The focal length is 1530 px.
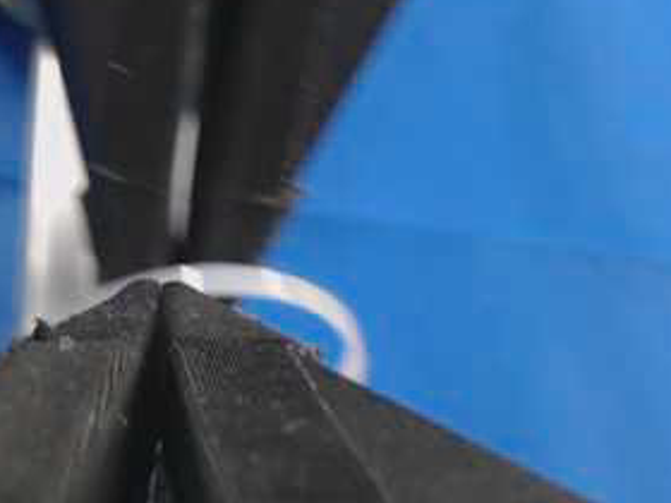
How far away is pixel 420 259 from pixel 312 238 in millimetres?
22

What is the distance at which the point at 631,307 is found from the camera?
31.9 centimetres

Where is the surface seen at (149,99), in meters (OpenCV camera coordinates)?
(-0.025, -0.021, 0.205)

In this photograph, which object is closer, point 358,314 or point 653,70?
point 358,314

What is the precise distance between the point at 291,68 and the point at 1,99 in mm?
115

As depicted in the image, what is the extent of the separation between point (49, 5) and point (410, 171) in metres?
0.14

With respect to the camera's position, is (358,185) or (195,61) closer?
(195,61)

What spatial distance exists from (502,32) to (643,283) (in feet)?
0.25

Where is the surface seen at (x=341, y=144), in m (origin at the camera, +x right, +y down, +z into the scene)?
(0.001, -0.023, 0.327)

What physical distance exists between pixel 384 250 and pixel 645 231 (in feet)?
0.20

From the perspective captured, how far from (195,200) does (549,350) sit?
11.1 centimetres

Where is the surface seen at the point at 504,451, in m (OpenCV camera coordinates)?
(0.031, 0.037, 0.286)

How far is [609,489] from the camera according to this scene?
0.29 metres

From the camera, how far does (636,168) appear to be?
0.35m

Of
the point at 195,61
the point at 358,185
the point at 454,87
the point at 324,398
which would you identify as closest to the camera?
the point at 324,398

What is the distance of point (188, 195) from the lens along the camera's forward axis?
219 mm

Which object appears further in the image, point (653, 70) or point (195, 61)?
point (653, 70)

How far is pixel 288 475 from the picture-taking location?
88 mm

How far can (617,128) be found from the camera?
13.93 inches

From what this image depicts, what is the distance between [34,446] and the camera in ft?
0.30

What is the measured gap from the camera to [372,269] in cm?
30.6

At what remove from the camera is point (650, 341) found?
31.4 cm

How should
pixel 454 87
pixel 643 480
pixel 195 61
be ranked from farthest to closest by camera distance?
1. pixel 454 87
2. pixel 643 480
3. pixel 195 61
